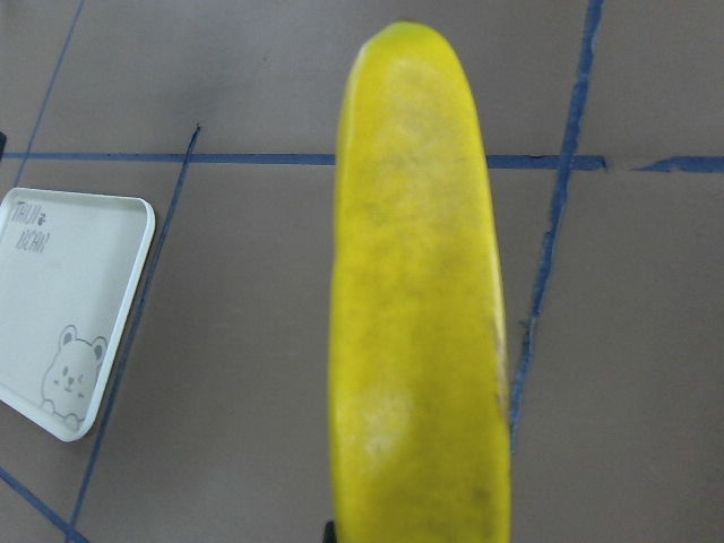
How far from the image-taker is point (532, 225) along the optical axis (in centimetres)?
34.5

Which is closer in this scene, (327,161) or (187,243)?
(327,161)

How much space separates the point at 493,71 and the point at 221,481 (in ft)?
1.282

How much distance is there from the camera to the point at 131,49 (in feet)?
2.314

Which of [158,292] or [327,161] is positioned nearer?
[327,161]

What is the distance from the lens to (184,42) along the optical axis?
0.637 m

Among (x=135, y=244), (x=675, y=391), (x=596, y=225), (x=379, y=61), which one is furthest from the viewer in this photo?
(x=135, y=244)

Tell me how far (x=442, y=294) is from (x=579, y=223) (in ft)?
0.818

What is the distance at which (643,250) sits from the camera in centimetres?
30.6

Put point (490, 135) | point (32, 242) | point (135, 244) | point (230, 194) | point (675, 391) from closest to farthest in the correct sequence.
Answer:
point (675, 391) < point (490, 135) < point (230, 194) < point (135, 244) < point (32, 242)

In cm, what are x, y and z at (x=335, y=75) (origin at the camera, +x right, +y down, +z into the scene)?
(-2.6, -17.9, 48.1)

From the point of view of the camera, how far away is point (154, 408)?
1.636 feet

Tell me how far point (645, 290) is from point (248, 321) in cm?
31.1

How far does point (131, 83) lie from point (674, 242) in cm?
65.6

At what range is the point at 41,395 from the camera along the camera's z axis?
23.89 inches

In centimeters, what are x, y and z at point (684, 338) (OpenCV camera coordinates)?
(17.5, 3.8, 28.4)

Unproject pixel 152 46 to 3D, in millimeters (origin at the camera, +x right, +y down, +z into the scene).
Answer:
(-274, -289, 677)

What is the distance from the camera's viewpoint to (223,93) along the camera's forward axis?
567 mm

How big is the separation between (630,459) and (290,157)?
0.360 m

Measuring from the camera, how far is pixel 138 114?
0.651 m

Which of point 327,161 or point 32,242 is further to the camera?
point 32,242

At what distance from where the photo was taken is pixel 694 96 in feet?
1.023

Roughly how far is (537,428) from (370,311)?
239 millimetres
